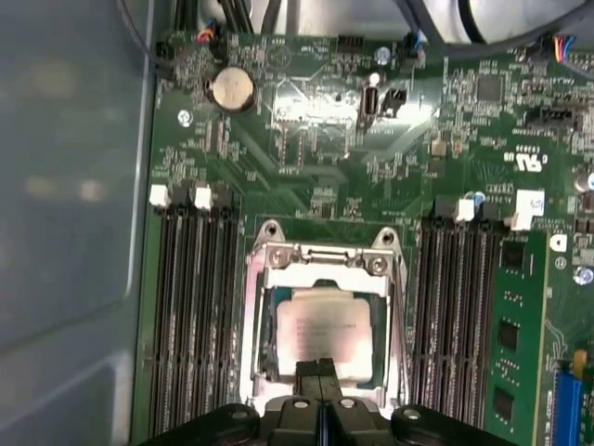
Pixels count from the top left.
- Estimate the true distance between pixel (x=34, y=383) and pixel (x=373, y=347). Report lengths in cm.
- distance from pixel (x=34, y=383) to pixel (x=373, y=347) is roughly 13.4 centimetres
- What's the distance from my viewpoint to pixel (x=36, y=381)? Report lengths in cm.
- The range from the camera to pixel (x=36, y=381) is 11.8 centimetres.
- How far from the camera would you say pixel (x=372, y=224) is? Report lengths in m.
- Pixel (x=372, y=224) appears at a camera distance of 0.176 metres.
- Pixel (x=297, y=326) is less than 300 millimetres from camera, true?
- Yes
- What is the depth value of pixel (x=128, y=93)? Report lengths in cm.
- Measured from the camera, pixel (x=128, y=93) is 16.3 centimetres away.
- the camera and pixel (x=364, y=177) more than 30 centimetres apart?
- No
